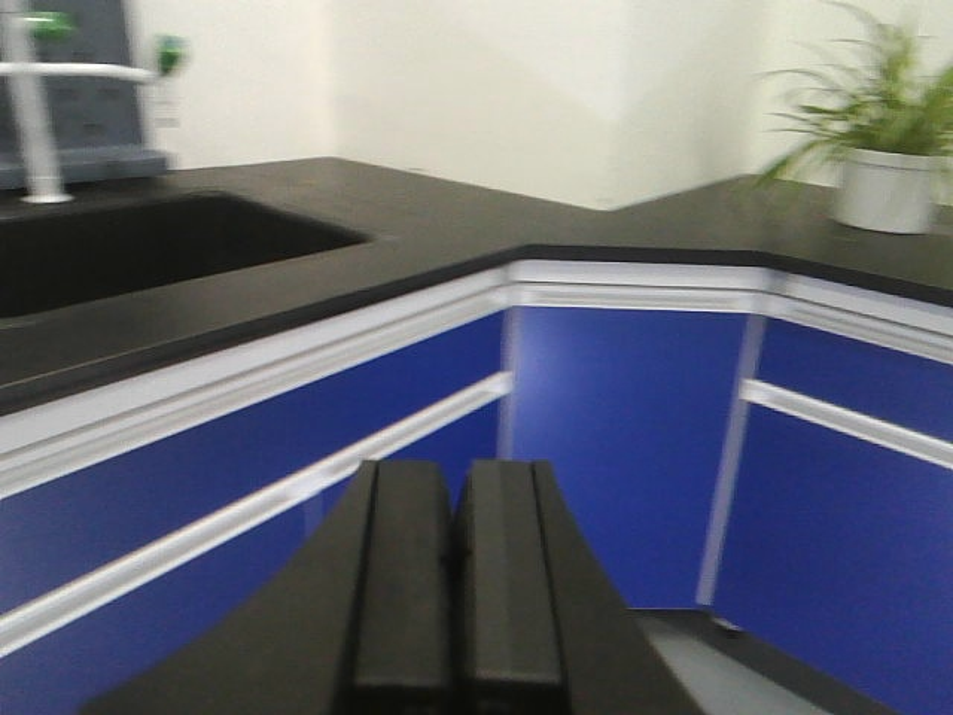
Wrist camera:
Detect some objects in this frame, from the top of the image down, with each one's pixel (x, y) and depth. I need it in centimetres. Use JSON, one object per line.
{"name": "potted green plant", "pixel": [873, 113], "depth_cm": 121.6}
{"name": "black sink", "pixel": [70, 256], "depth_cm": 107.1}
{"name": "blue kitchen cabinet", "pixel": [629, 410], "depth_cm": 114.1}
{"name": "blue kitchen cabinet", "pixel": [52, 534], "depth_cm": 61.0}
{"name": "blue kitchen cabinet", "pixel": [837, 554], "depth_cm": 111.4}
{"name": "blue kitchen cabinet", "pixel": [112, 644], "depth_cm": 67.9}

